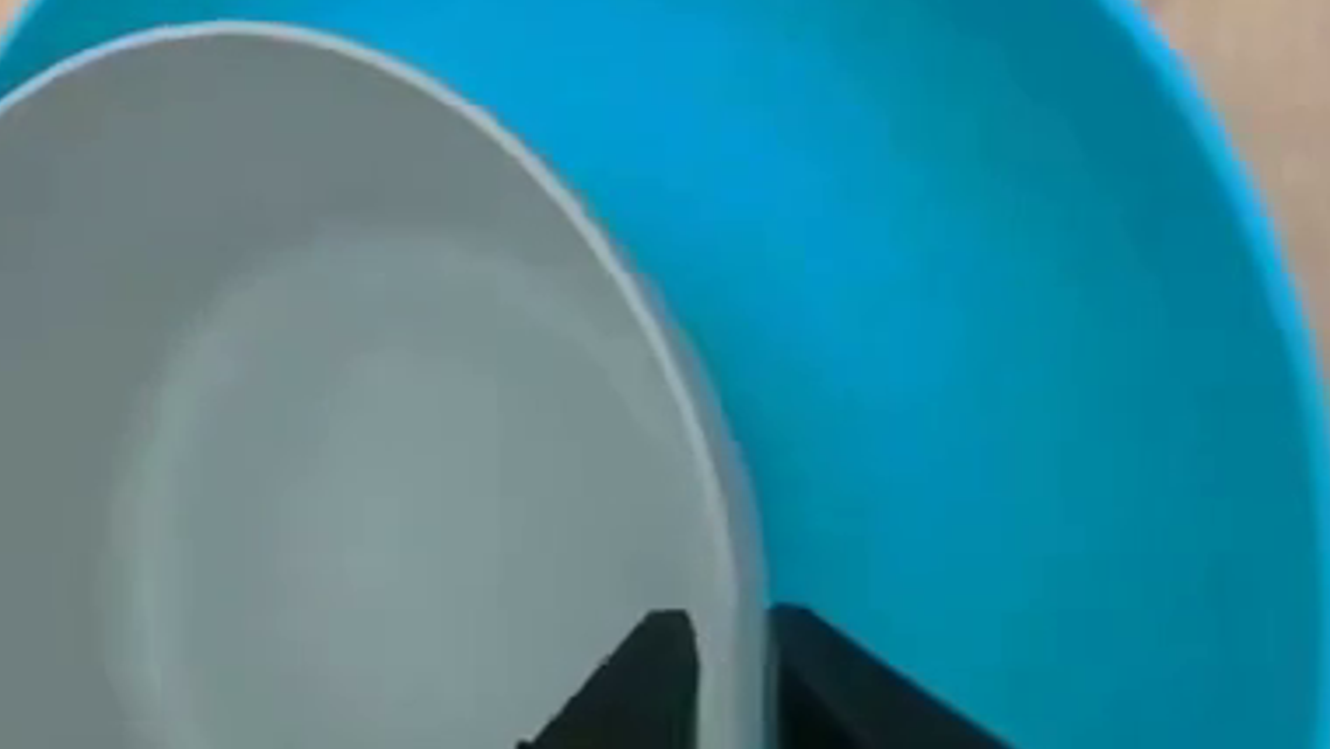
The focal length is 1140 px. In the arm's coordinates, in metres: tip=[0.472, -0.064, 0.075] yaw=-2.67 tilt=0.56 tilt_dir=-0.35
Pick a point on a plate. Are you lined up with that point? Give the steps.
Plate: pixel (1065, 351)
Spot straight below the gripper: (865, 601)
Offset right in the image ≈ 0.029 m
Offset up in the image ≈ 0.036 m
Image right, in the arm's axes = (cos(yaw), sin(yaw)) = (cos(-2.67), sin(-2.67)) = (-0.891, -0.454)
Image up, in the arm's axes = (-sin(yaw), cos(yaw)) = (0.454, -0.891)
Move = offset right · image right + offset up · image up = 0.029 · (-0.891, -0.454) + 0.036 · (0.454, -0.891) = (-0.009, -0.045) m
Target = tip + move = (0.472, -0.064) + (-0.009, -0.045) = (0.463, -0.109) m
Length of the move = √((-0.009)² + (-0.045)²) = 0.046 m
Lined up (within 0.02 m)? 0.046 ≥ 0.02, so no
